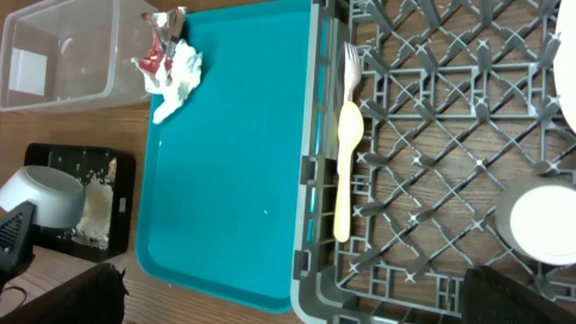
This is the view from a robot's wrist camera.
> For this image, determine the depth of the spot at pixel (409, 50).
Around 430 mm.
> Which one is closer to the lens, the spot at pixel (345, 310) or the spot at pixel (263, 122), in this image?
The spot at pixel (345, 310).
> Compare the spot at pixel (521, 106) with the spot at pixel (10, 11): which one is closer to the camera?
The spot at pixel (521, 106) is the nearer one.
> What's the z-distance of the spot at pixel (538, 73) from the camera?
Roughly 373 mm.
> Give the 3D distance separating the spot at pixel (538, 73) and the spot at pixel (409, 50).
Around 129 mm.
> camera to the spot at pixel (500, 22) distance pls
It's about 397 mm away.
